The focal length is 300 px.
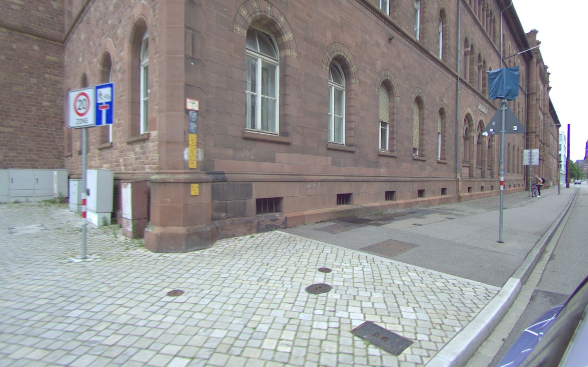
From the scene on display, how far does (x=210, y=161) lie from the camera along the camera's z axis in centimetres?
623

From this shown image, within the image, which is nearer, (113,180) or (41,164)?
(113,180)

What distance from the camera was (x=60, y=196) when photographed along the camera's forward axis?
483 inches

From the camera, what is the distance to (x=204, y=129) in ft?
20.0

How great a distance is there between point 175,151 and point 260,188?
88.2 inches

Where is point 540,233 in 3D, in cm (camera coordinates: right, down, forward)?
(681, 141, 825)

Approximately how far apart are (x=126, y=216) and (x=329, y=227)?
15.3 ft

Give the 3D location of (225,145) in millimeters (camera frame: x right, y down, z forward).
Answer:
(-1376, -721, 6502)

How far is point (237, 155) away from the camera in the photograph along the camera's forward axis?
6.71m

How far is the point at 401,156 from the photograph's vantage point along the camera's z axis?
41.3 ft

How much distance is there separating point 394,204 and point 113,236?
31.0ft

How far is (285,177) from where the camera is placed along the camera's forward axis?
7.59 meters

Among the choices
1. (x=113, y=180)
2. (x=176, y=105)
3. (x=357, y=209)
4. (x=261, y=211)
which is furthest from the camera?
(x=357, y=209)

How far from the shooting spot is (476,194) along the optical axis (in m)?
20.5

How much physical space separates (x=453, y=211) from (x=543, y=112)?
5104cm

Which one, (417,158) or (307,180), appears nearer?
(307,180)

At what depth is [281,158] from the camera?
25.2 feet

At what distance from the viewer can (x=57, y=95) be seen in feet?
45.3

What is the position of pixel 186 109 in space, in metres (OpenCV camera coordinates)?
(-1.85, -1.22, 5.43)

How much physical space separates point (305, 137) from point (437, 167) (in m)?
10.3

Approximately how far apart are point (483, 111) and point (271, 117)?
20.5 m

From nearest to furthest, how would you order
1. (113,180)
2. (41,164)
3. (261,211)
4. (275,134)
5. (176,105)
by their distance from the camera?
1. (176,105)
2. (261,211)
3. (275,134)
4. (113,180)
5. (41,164)

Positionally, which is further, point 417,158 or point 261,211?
point 417,158
